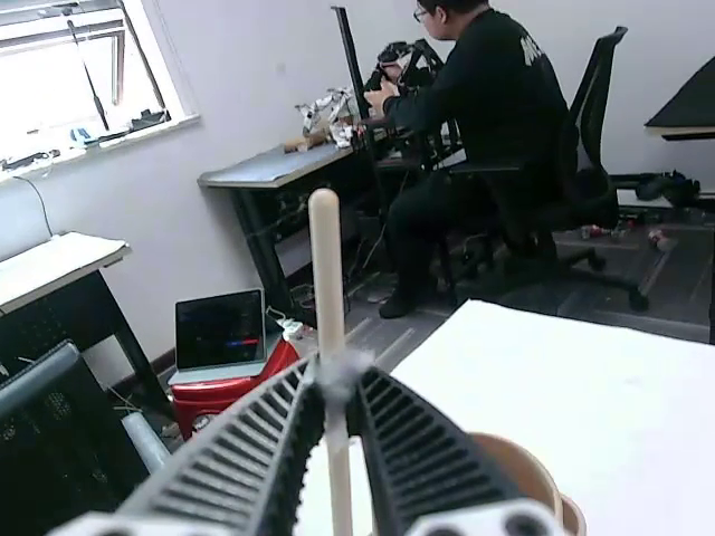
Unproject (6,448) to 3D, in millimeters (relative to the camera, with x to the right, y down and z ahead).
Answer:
(-286, 145, 408)

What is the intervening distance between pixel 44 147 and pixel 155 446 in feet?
5.030

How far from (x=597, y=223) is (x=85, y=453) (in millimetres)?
1629

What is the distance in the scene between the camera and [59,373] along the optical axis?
0.416 meters

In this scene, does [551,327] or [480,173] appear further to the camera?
[480,173]

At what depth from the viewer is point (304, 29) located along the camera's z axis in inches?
94.97

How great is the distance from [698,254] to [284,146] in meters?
1.717

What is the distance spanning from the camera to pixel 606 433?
1.439ft

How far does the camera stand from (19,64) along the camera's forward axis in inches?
69.82

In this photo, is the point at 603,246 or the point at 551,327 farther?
the point at 603,246

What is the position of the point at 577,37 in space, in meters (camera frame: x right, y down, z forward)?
(0.961, -1.018, 2.224)

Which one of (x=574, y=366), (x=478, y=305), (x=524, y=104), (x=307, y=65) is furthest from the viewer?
(x=307, y=65)

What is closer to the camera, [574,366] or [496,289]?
[574,366]

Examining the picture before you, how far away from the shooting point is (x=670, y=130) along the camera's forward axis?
1161mm

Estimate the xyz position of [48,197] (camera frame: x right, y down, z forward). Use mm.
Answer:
(-1083, -252, 1773)

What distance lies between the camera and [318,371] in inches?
4.85

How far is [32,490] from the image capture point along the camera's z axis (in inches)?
18.29

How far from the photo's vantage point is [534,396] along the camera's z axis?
19.62 inches

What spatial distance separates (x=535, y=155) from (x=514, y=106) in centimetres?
17.1

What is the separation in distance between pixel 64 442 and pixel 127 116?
1833 mm

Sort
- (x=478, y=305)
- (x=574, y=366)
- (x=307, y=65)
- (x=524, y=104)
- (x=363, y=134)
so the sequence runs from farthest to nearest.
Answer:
1. (x=307, y=65)
2. (x=363, y=134)
3. (x=524, y=104)
4. (x=478, y=305)
5. (x=574, y=366)

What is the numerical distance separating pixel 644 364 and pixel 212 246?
1.921m

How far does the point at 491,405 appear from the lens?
1.651ft
